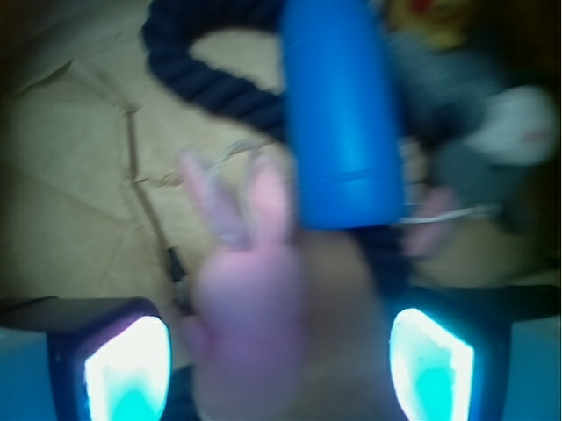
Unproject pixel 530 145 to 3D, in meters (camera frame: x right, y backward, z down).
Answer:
(0.078, -0.078, -0.021)

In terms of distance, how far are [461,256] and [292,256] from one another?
7.8cm

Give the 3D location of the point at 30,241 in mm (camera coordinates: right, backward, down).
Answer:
(-106, -123, 12)

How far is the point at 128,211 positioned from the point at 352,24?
107 millimetres

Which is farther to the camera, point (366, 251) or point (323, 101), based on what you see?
point (366, 251)

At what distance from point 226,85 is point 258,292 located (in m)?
0.08

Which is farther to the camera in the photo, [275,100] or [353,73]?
[275,100]

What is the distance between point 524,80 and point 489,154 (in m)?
0.04

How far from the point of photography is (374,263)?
0.11 meters

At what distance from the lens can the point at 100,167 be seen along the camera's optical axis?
0.12m

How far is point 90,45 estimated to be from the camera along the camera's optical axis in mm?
116

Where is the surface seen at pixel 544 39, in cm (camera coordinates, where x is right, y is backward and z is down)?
(10.1, -8.9, -6.4)

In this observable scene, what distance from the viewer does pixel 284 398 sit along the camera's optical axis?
9.5 centimetres

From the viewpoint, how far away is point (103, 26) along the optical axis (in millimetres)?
116

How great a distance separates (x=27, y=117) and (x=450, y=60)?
6.69 inches

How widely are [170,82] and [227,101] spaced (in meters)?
0.02

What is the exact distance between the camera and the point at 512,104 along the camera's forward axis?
7.8 cm

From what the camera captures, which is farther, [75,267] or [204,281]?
[75,267]

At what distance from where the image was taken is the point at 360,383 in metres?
0.12

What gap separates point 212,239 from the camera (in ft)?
0.40

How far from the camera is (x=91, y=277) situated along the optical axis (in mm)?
123
